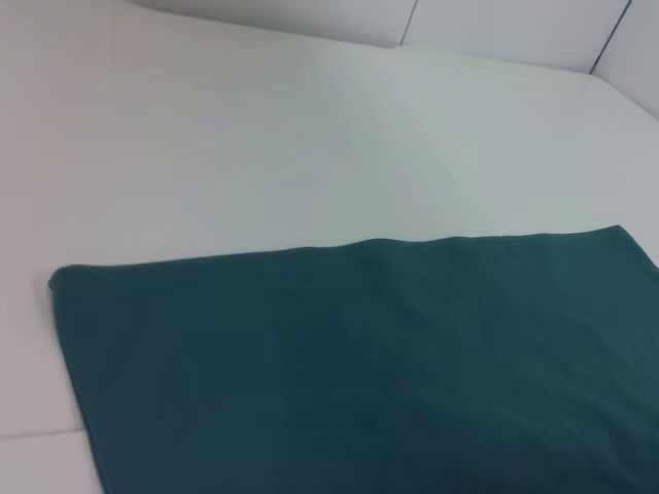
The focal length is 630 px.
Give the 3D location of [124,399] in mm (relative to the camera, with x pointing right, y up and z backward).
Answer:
(-102, -77, -325)

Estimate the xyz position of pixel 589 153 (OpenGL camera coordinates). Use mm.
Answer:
(324, 117, -769)

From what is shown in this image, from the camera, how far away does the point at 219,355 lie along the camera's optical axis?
14.34 inches

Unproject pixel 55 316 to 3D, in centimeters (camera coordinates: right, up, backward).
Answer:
(-15.0, -3.7, -35.5)

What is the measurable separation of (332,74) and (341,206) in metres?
0.263

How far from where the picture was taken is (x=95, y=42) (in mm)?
609

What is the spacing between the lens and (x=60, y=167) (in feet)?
1.508

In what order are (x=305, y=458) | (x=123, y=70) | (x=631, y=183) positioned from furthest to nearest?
(x=631, y=183) → (x=123, y=70) → (x=305, y=458)

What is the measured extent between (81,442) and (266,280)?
0.161 meters

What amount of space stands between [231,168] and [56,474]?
0.293 m

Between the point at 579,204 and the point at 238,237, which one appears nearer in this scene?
the point at 238,237

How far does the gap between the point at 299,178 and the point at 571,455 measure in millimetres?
297

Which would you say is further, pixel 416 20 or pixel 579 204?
pixel 416 20

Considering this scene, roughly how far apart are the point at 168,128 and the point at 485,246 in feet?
0.951

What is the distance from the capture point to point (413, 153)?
63.6cm

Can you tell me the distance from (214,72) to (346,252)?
0.278 meters

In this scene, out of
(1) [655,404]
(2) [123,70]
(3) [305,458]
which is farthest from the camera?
(2) [123,70]

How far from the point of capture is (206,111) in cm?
58.2

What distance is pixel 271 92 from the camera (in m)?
0.651

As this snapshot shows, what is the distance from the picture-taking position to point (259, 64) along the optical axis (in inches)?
27.06

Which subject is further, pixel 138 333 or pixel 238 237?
pixel 238 237

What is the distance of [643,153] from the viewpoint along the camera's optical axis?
0.823m

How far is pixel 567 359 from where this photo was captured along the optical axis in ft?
1.471
